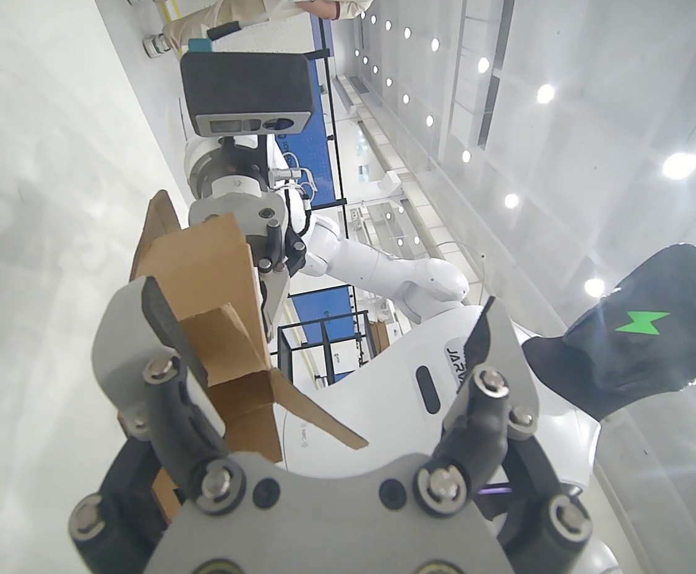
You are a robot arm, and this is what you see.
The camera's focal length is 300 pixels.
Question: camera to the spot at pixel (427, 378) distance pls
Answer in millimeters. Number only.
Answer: 429

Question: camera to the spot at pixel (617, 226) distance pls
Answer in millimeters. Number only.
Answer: 3141

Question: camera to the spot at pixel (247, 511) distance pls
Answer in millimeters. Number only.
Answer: 53

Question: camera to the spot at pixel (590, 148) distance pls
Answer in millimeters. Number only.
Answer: 3168

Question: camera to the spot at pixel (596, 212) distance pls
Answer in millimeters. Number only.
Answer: 3321

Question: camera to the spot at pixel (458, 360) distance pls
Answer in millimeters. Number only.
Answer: 413

